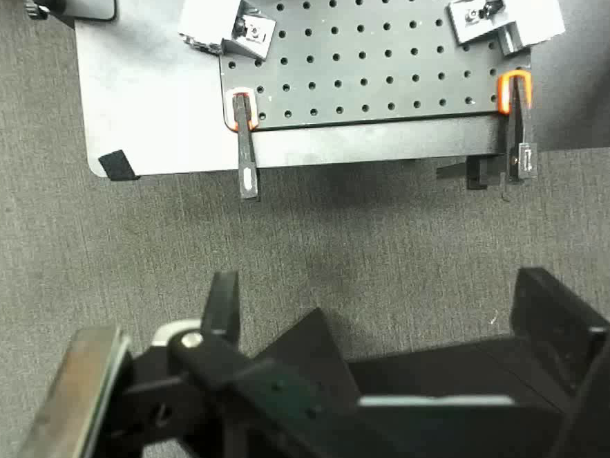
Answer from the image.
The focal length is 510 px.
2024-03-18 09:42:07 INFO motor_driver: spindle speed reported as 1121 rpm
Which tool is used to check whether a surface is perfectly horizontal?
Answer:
A spirit level
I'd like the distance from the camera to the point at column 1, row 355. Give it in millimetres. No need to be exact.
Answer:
1298 mm
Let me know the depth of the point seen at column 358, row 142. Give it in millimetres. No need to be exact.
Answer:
540 mm
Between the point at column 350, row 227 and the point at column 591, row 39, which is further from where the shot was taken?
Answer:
The point at column 350, row 227
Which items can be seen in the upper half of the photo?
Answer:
A light grey table, a dark perforated plate, two clamps with orange parts, metal brackets and a piece of black tape are visible.
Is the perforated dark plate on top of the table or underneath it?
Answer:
On
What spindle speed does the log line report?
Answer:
1121 rpm
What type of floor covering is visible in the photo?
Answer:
The floor is covered with a grey, textured carpet.
